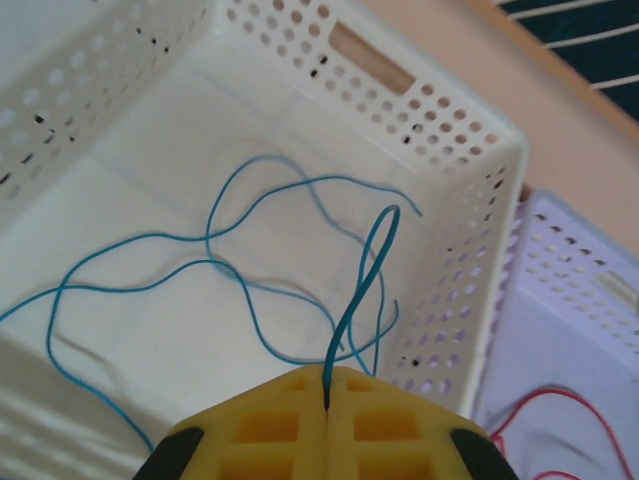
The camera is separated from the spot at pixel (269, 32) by 11 inches.
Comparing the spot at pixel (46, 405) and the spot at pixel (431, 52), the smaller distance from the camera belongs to the spot at pixel (46, 405).
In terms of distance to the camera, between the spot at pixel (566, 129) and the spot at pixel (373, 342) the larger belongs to the spot at pixel (566, 129).
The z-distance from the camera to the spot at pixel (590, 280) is 12 inches.
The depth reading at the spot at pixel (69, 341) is 8 inches.
